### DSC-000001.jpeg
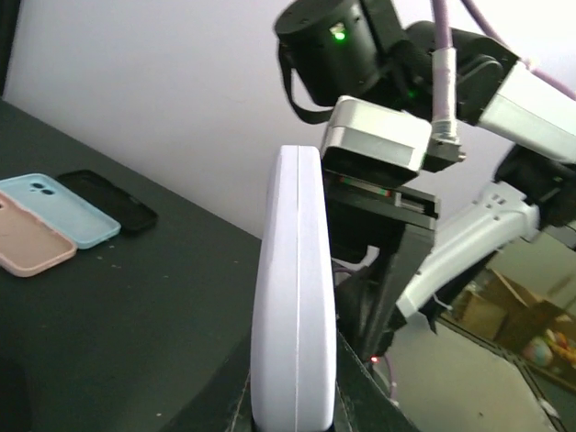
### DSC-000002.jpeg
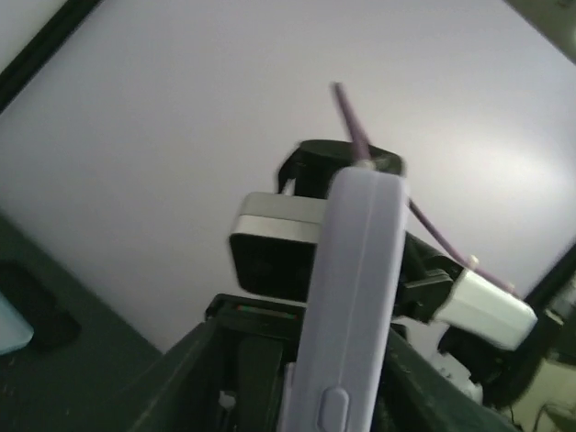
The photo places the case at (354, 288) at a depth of 0.067 m.
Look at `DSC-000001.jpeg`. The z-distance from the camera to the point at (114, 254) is 0.477 m.
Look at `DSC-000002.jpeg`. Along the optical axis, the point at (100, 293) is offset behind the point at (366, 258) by 0.624 m.
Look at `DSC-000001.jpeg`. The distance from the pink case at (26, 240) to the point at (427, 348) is 0.666 m.
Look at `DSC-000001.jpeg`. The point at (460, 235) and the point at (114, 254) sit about 0.439 m from each other.
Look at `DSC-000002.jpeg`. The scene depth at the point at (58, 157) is 0.694 m.
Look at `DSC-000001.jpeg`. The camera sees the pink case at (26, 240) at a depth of 0.418 m.
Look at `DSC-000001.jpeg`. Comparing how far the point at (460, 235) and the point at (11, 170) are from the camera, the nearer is the point at (460, 235).
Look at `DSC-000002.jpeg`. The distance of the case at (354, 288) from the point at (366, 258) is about 0.006 m.
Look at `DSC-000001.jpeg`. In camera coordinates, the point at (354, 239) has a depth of 0.231 m.
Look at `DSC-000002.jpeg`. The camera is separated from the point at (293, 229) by 0.133 m.
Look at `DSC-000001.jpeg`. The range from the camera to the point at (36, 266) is 0.395 m.
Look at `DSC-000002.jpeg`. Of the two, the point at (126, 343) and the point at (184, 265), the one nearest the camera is the point at (126, 343).
